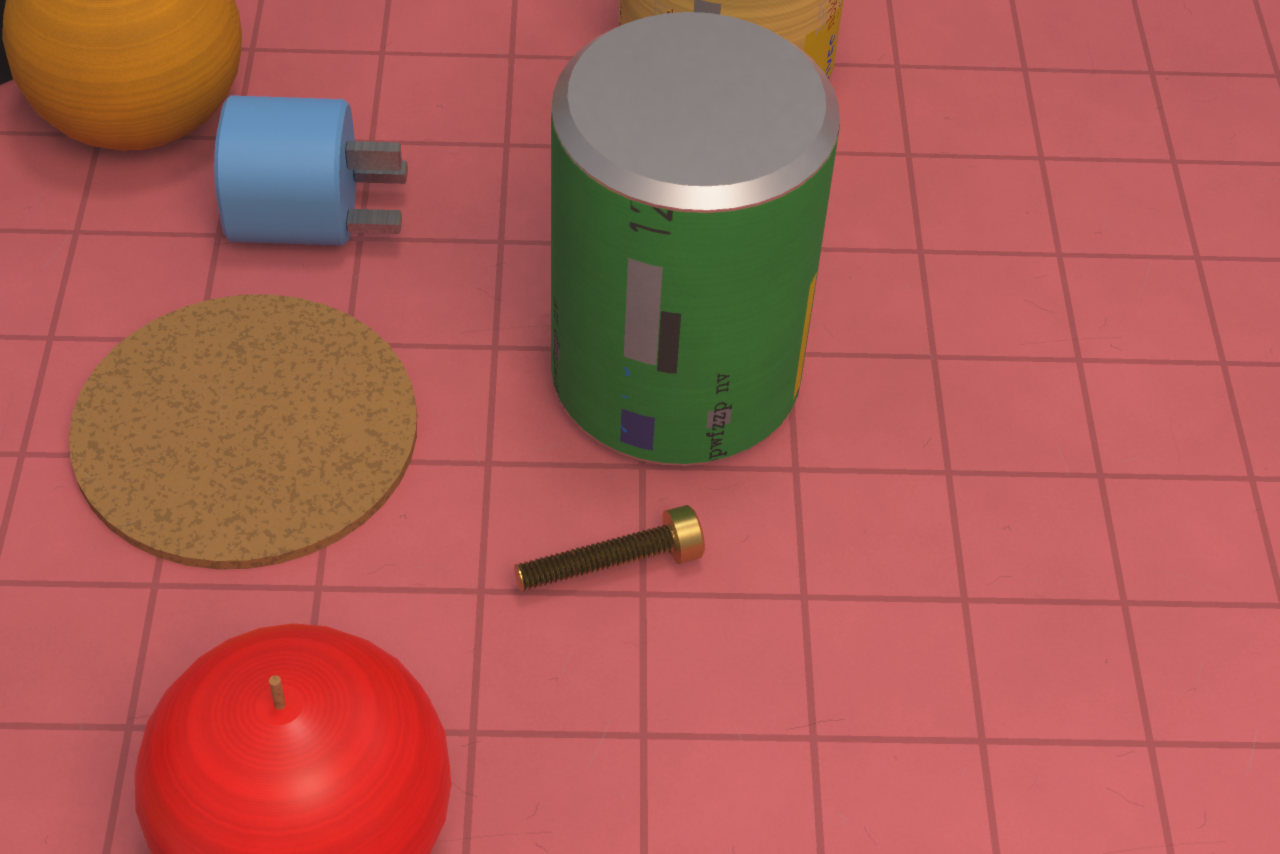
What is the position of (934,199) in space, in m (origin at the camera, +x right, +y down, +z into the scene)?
(0.095, -0.073, 0.645)

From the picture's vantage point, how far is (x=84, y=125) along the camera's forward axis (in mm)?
613

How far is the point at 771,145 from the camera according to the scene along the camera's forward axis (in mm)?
498

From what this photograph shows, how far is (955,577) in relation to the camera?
55.1cm

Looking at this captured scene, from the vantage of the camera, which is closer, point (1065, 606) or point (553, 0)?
point (1065, 606)

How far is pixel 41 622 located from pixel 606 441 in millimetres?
162

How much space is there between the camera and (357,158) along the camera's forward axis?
606 mm

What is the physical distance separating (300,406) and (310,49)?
161mm

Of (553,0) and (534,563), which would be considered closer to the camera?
(534,563)

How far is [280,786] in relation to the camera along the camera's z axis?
0.433 metres

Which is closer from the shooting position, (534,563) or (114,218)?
(534,563)

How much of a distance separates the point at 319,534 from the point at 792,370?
13.9 cm

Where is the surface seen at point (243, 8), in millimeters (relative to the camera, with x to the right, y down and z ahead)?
(-138, -145, 692)

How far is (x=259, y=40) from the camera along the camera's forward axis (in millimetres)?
682

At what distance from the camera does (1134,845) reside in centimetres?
50.2

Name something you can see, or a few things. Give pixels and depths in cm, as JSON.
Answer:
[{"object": "coaster", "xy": [243, 431], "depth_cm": 57.0}, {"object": "plug", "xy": [298, 172], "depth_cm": 59.1}]

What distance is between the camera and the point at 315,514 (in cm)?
55.2

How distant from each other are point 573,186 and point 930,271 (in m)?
0.162
